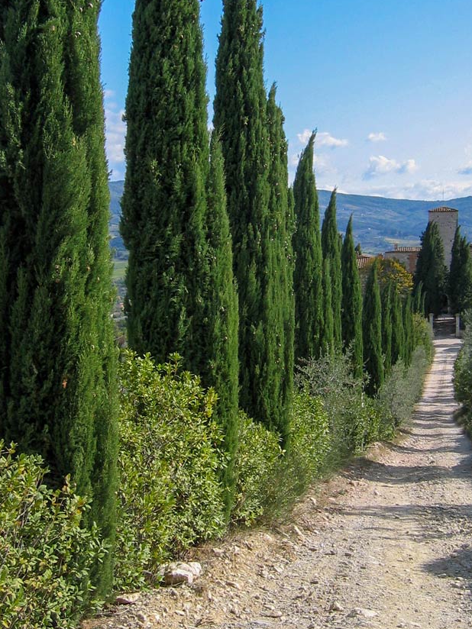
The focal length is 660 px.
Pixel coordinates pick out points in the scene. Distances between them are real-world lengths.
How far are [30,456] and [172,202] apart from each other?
3763 millimetres

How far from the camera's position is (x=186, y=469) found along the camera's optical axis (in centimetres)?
557

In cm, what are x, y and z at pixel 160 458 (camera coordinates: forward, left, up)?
(534, 60, -113)

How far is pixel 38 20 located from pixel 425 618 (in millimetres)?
5362

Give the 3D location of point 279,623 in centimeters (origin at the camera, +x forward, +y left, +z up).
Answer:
(513, -33, -230)

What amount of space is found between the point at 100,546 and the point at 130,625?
0.64 meters

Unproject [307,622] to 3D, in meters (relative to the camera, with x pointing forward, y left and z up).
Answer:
(5.19, -0.54, -2.33)

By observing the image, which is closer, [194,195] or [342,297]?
[194,195]

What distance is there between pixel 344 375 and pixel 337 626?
9166mm

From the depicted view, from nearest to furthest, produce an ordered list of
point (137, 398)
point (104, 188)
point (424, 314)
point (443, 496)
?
point (104, 188) < point (137, 398) < point (443, 496) < point (424, 314)

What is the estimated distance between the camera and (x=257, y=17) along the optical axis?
9.63 metres

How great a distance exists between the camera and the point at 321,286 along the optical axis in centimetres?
1441

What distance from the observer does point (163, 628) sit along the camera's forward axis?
180 inches

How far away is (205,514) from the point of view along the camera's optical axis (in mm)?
5893

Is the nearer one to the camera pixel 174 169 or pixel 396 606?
pixel 396 606

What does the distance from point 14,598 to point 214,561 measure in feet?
10.2

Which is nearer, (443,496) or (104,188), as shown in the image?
(104,188)

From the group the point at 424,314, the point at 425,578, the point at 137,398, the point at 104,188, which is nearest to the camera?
the point at 104,188

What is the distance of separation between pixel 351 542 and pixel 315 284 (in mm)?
7061

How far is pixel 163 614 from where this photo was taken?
4814 mm

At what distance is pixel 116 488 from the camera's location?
451 cm

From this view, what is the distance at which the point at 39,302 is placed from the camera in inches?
164

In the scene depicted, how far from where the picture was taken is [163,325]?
7.01 meters
